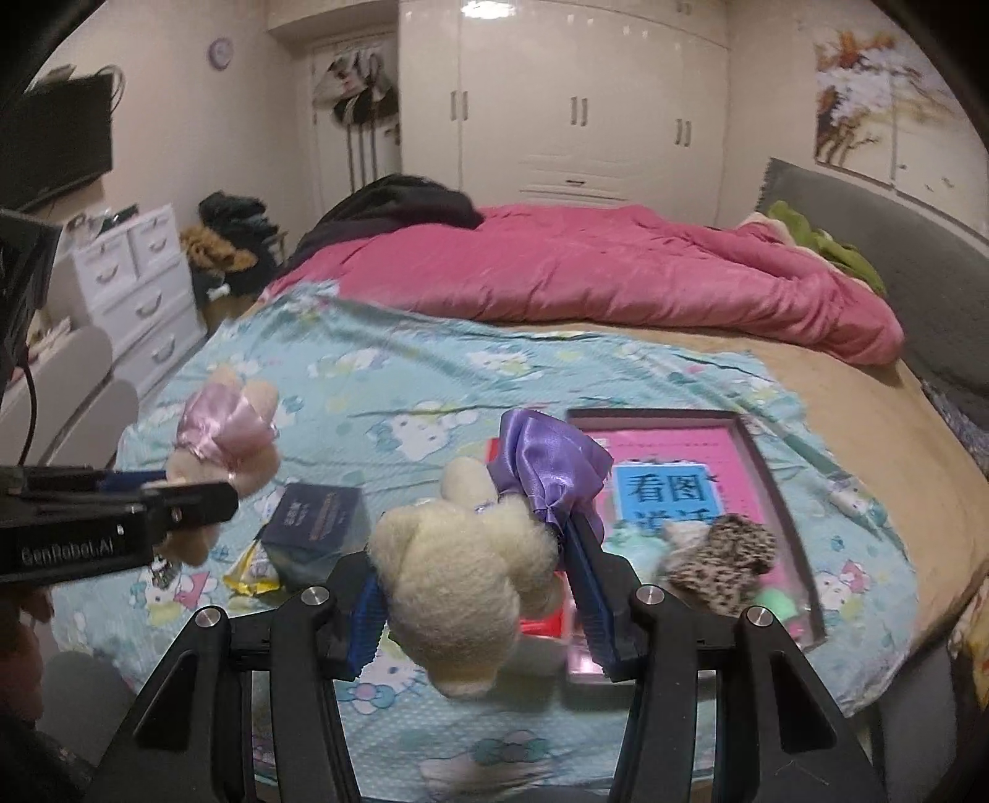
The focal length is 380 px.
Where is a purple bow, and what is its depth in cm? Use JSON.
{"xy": [547, 461], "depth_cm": 12.1}
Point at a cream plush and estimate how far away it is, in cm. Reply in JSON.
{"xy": [465, 564], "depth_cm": 9.0}
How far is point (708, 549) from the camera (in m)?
0.256
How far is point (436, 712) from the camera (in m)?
0.218
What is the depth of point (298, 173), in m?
2.434
